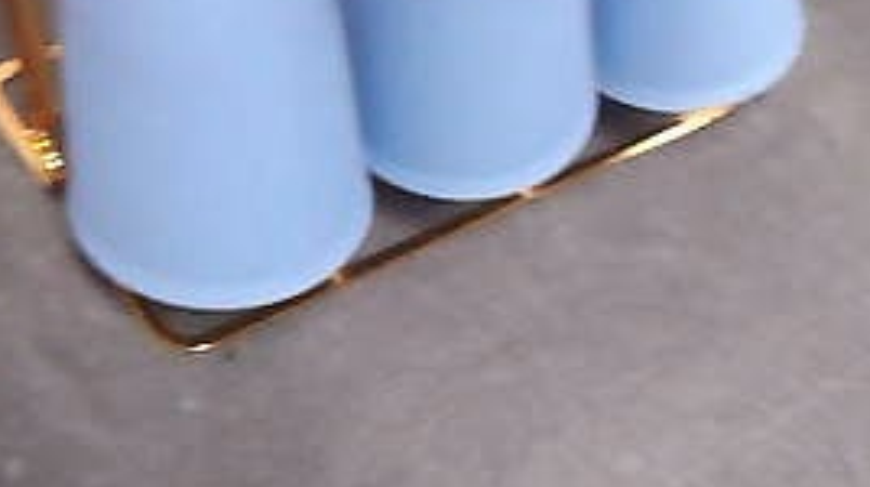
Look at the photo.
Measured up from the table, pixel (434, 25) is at 4.0 in.
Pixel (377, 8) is 4.0 in above the table.
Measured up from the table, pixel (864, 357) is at 0.0 in.
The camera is 15.1 in above the table.
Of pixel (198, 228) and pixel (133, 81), pixel (133, 81) is higher.
